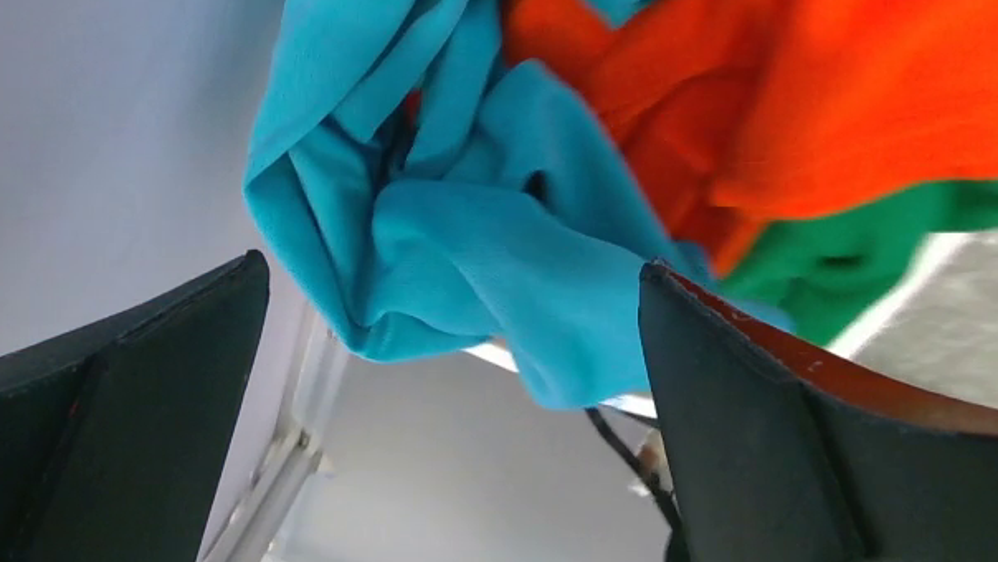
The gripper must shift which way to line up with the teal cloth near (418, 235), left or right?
left
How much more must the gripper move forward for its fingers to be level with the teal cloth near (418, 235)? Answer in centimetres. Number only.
3.4
